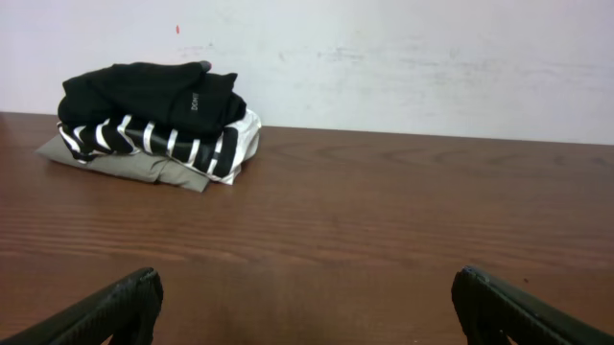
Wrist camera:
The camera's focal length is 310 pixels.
How far ahead, along the approach direction, is the cloth at <141, 167> from the gripper fingers?
=> 28.9 cm
Should the end effector go left or right so it's aligned with the cloth at <141, 167>?
=> Left
